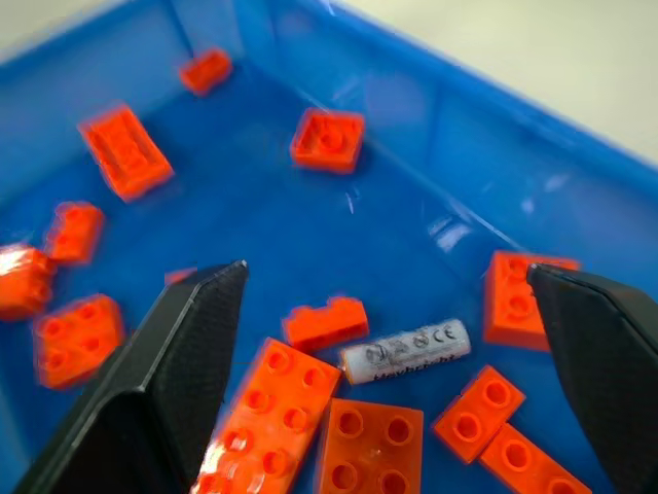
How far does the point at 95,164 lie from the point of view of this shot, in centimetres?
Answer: 23.5 cm.
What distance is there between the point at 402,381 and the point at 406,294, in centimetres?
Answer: 3.7 cm.
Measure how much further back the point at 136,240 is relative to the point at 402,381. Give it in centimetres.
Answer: 5.2 cm.
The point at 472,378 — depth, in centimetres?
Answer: 15.4 cm.
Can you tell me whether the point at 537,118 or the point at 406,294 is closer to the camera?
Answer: The point at 537,118.
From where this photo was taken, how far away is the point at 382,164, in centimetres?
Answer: 21.4 cm.
